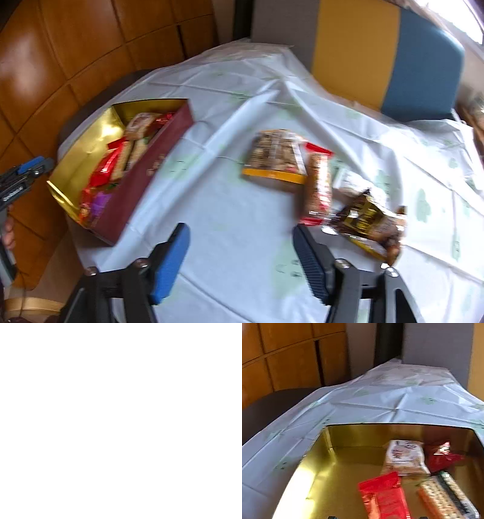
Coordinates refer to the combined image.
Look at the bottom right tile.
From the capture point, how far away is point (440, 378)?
729mm

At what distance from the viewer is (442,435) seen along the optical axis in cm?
33.2

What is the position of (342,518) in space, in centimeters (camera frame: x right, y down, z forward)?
(-3.0, 13.1, 24.2)

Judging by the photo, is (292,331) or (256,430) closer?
(256,430)

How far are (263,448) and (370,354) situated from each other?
3.994 ft

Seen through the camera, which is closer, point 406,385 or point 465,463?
point 465,463

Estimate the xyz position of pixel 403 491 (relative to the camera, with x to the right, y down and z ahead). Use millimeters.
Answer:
(55, 96, 253)

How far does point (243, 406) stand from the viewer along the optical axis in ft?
2.512

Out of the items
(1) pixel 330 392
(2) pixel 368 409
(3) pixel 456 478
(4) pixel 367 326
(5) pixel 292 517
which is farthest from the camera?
(4) pixel 367 326

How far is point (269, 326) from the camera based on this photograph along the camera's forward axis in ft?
2.646

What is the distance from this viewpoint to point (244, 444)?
1.490 feet

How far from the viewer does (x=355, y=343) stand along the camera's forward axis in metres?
1.466

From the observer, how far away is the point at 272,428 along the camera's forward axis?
0.504 meters

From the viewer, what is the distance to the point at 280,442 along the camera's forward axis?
0.438 metres

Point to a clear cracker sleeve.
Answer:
(449, 504)

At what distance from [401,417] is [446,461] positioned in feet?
0.650

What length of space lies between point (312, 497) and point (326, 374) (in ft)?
3.669

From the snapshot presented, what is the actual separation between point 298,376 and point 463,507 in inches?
42.02

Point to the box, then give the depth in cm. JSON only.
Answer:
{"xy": [305, 488], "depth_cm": 28.3}
